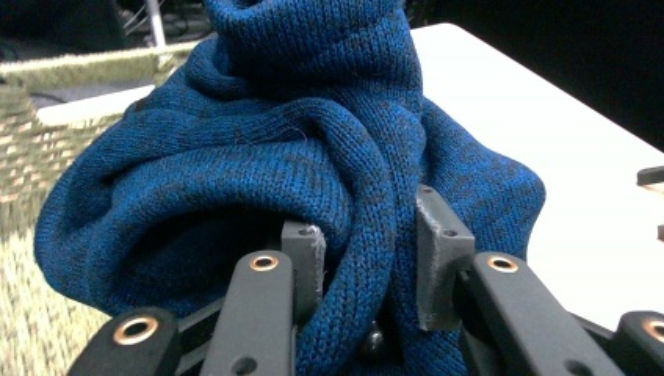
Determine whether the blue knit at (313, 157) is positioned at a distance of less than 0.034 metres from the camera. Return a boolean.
false
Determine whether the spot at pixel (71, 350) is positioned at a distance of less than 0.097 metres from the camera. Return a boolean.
false
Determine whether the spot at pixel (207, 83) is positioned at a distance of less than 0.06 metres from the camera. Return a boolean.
false
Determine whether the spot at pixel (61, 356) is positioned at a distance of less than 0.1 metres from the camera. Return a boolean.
false
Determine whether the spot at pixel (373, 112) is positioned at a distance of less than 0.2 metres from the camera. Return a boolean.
true
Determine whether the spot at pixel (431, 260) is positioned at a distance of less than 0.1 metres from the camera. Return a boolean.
true
